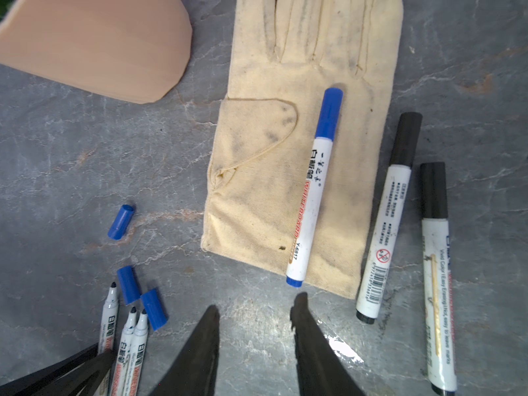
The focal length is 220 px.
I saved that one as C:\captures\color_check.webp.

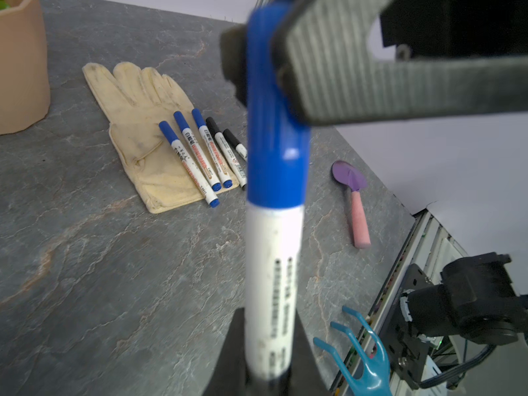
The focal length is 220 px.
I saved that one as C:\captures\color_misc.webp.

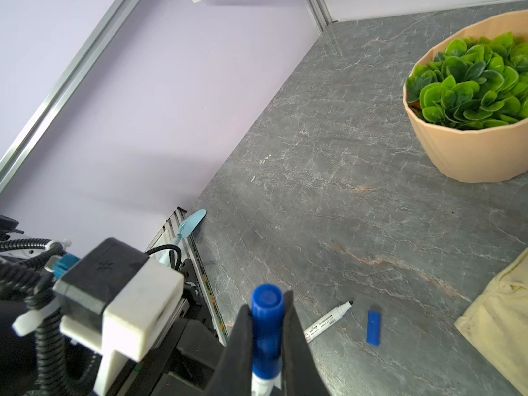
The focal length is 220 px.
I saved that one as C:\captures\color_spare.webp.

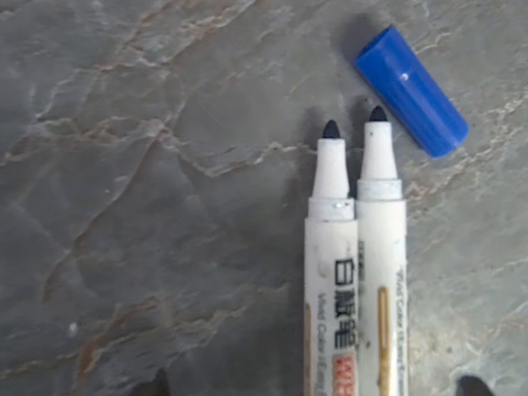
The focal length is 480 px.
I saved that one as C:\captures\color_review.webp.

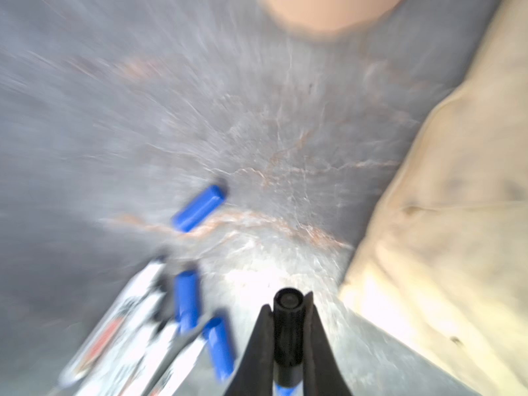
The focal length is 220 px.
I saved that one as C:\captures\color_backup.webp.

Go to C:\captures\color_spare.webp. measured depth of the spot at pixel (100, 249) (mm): 110
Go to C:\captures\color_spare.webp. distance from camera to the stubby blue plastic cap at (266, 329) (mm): 81
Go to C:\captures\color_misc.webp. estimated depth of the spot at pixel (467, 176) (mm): 507
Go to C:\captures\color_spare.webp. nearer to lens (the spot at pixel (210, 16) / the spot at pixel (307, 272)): spot at pixel (307, 272)
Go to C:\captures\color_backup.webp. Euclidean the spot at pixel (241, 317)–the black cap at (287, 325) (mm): 90
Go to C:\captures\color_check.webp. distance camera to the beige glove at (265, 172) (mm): 186
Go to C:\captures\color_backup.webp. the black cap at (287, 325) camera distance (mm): 80
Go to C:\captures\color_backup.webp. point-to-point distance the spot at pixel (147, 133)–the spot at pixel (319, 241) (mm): 136
